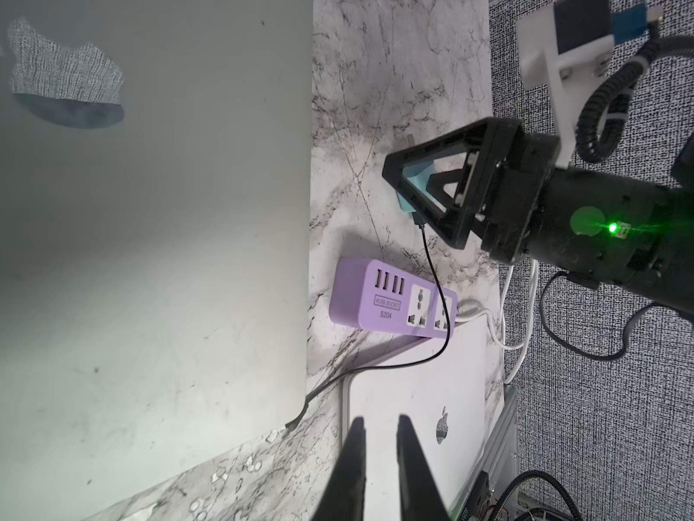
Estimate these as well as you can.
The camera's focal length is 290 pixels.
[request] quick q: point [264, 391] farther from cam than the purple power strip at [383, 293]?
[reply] no
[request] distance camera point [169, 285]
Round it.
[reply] about 0.13 metres
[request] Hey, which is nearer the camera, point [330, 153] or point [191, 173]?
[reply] point [191, 173]
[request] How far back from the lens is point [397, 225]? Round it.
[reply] about 0.27 metres
